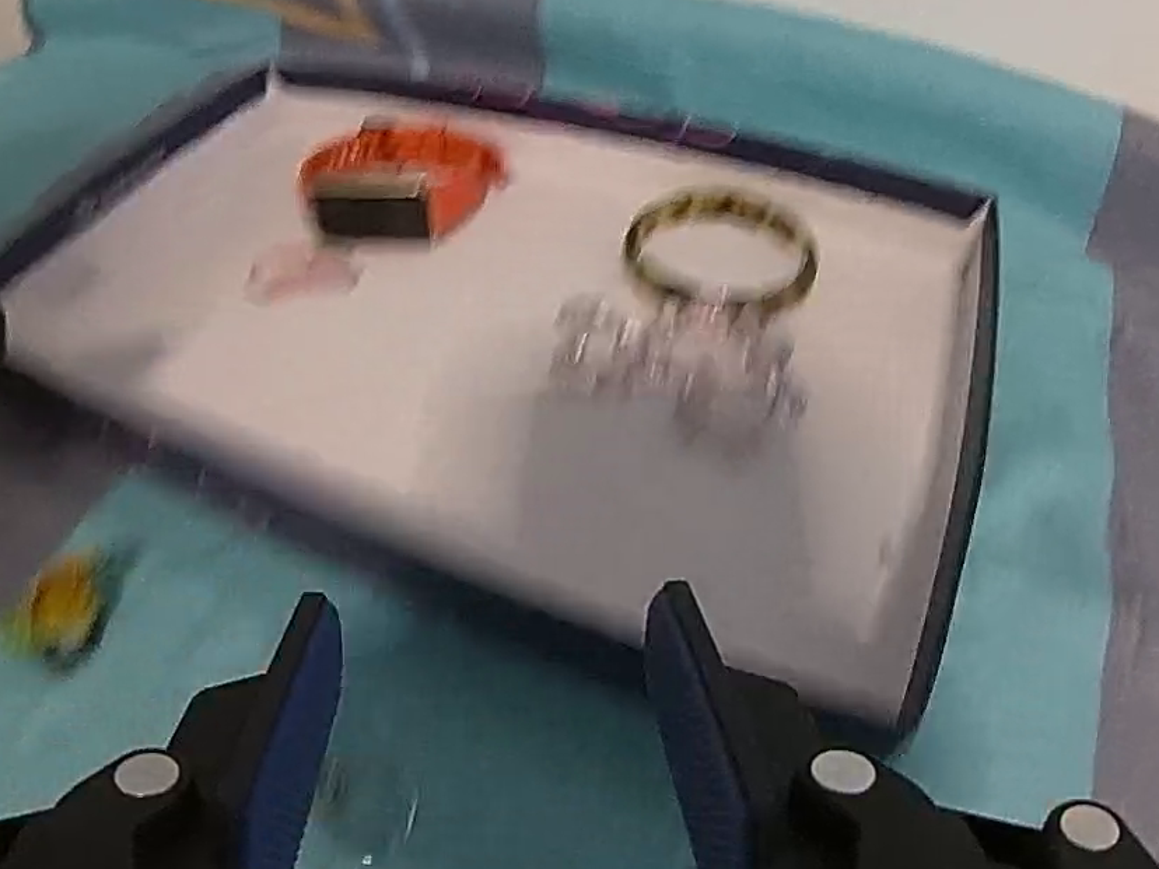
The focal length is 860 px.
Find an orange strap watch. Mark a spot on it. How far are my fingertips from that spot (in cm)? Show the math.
Where the fingertips would meet: at (495, 637), depth ≈ 12.9 cm
Orange strap watch: at (395, 181), depth ≈ 27.1 cm
Ahead = object depth − fingertip depth = 27.1 − 12.9 = 14.2 cm
Right of the fingertips ≈ -3.1 cm
Down from the fingertips ≈ -10.8 cm
Total distance = √(ahead² + right² + down²) = √(14.2² + (-3.1)² + (-10.8)²) = 18.1 cm
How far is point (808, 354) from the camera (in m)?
0.234
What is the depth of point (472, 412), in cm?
23.0
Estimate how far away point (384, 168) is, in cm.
31.9
